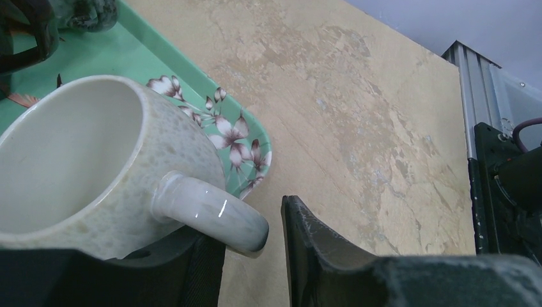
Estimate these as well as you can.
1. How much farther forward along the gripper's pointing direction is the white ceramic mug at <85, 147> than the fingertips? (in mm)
16 mm
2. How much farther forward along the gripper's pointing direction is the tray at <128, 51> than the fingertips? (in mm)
160 mm
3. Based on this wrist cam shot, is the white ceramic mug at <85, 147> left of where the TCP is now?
yes
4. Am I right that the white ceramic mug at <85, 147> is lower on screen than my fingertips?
no
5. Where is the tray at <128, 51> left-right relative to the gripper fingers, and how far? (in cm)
left by 13 cm
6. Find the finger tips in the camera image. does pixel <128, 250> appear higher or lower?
lower
